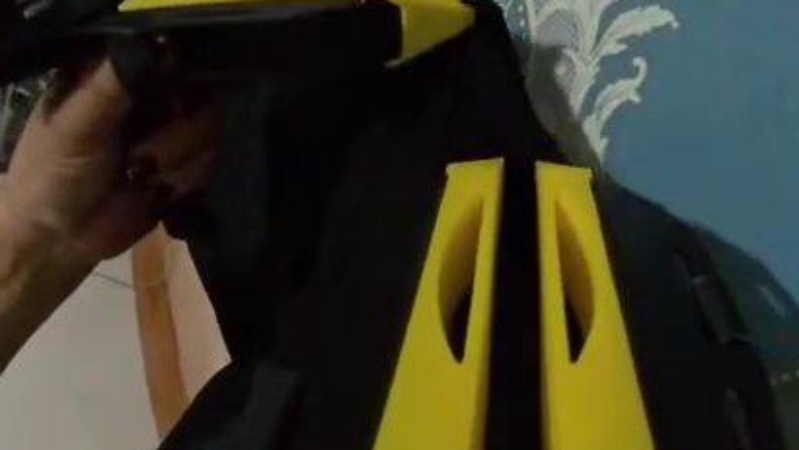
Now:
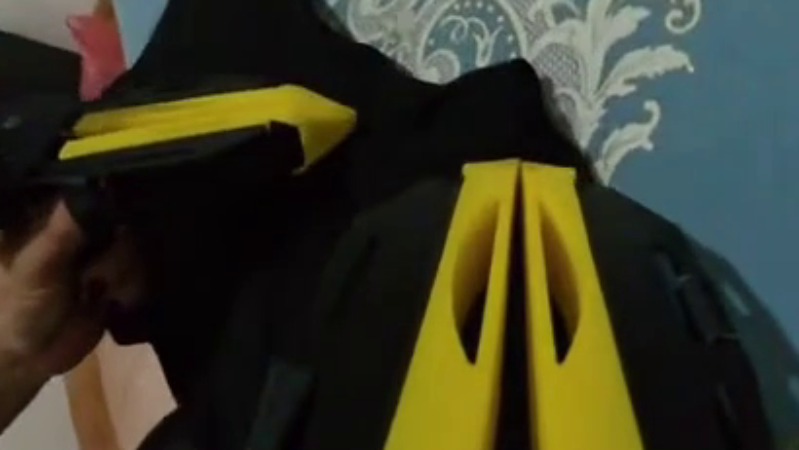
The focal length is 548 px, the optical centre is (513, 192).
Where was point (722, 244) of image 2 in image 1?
[700, 190]
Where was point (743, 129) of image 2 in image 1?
[722, 80]
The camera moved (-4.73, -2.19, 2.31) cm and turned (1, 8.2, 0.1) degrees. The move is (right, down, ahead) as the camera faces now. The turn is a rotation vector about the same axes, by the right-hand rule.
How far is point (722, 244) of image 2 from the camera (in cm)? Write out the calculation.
In image 1: (700, 190)
Lens distortion: too large to triangulate
Estimated depth: about 26.0 cm
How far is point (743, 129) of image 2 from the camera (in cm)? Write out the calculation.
In image 1: (722, 80)
Lens distortion: too large to triangulate
Estimated depth: about 26.4 cm
